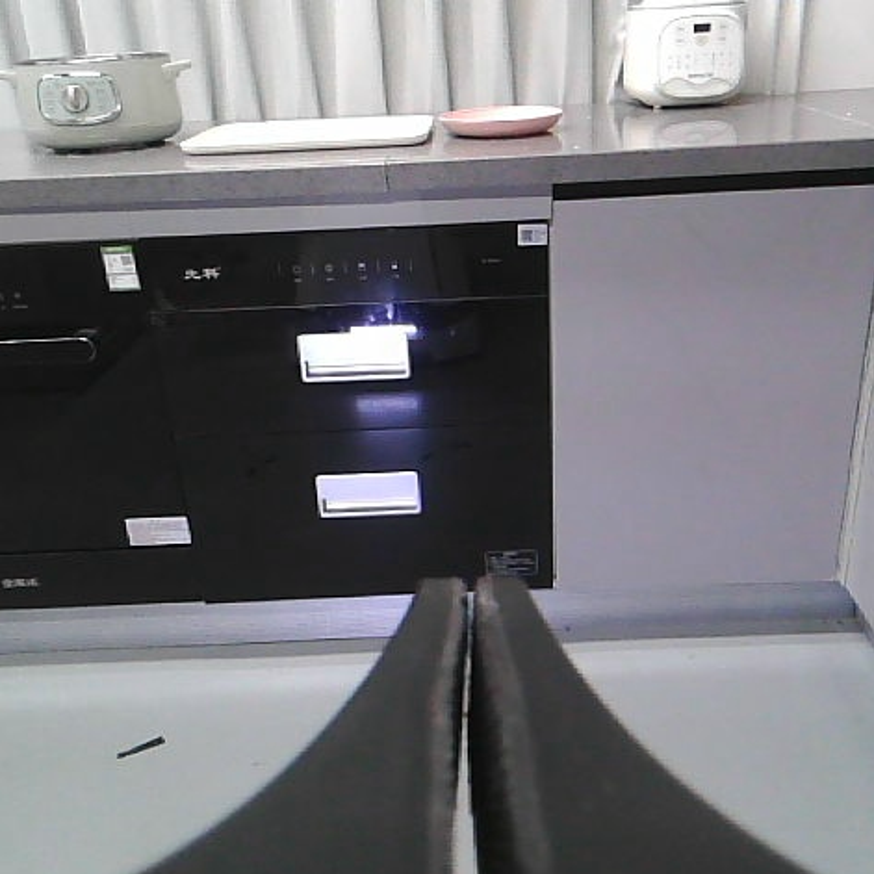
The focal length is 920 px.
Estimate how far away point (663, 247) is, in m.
1.303
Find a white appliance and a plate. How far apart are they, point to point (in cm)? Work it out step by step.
White appliance: pixel (685, 47), depth ≈ 158.4 cm
Plate: pixel (470, 125), depth ≈ 139.6 cm
Difference in the image plane ≈ 41.4 cm
Depth difference = 158.4 - 139.6 = 18.8 cm
Distance = √(difference in the image plane² + depth difference²) = √(41.4² + 18.8²) = 45.5 cm
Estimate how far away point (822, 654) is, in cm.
152.8
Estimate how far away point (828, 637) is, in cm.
156.6
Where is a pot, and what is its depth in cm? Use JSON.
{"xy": [78, 102], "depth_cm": 139.8}
